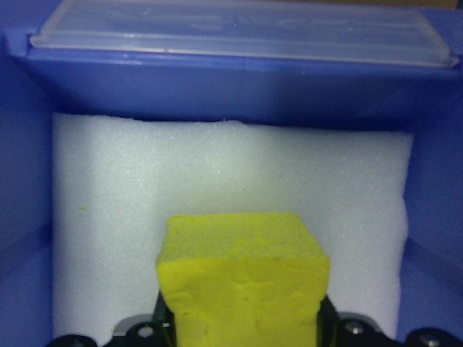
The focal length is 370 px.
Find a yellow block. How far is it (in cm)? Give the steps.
Pixel: (243, 281)
Endpoints: (158, 283), (328, 283)
Size in pixels = 328 - 158 = 170 px
Physical size: about 5.7 cm
Depth = focal length * physical size / size in pixels = 370 * 5.7 / 170 = 12.4 cm
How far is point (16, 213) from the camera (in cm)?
15.2
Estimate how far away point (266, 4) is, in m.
0.16
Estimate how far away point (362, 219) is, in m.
0.18
